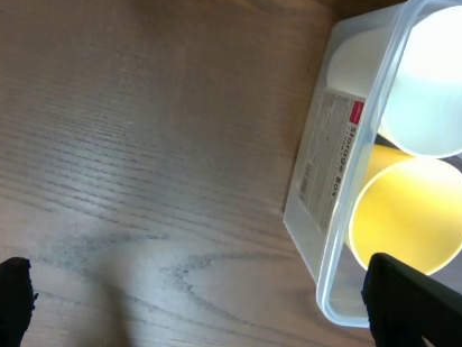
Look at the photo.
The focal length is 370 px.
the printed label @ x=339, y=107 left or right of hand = right
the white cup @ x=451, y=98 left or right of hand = right
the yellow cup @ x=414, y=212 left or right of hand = right
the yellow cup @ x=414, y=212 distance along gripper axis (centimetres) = 13
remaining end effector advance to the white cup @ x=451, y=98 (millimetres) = 116
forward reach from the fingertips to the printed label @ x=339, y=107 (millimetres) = 137
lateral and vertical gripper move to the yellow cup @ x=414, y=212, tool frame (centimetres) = 15 right, then 7 down
